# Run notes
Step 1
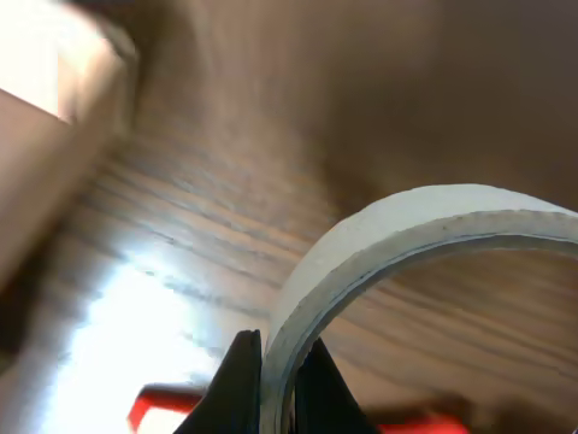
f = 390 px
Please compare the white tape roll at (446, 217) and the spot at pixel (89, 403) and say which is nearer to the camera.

The white tape roll at (446, 217)

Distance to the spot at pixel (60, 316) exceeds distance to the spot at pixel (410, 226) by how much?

3.5 inches

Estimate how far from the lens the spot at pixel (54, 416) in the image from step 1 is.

6.6 inches

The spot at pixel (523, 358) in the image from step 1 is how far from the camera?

7.2 inches

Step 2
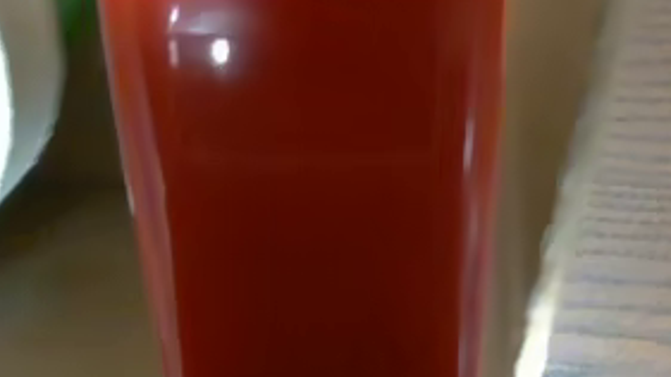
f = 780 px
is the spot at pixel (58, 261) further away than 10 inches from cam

No

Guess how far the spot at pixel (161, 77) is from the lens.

1.9 inches

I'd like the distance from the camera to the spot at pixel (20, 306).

6.5 inches

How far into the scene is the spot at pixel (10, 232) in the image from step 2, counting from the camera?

7.4 inches

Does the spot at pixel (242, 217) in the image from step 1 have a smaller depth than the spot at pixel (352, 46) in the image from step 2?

No

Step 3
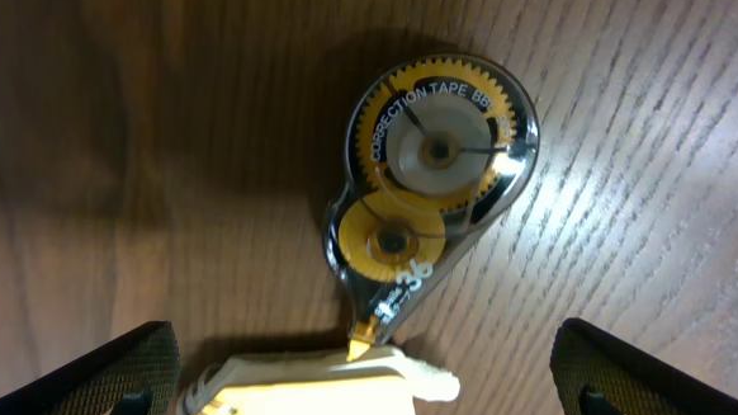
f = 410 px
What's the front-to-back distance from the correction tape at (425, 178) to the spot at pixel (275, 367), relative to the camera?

1.2 inches

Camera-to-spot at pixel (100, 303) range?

5.5 inches

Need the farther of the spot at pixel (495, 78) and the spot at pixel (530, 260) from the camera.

The spot at pixel (530, 260)

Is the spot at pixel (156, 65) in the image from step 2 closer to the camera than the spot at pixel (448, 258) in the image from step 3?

Yes

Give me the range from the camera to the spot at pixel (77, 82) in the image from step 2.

7.9 inches

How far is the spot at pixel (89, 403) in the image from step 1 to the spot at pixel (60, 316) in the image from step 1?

1.6 inches

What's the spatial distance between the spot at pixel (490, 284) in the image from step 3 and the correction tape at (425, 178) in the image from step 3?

2.0 inches

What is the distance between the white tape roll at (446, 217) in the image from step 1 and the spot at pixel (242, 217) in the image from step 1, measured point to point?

4.0 inches

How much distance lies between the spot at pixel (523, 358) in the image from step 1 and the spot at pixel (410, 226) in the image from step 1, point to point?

6.1 inches

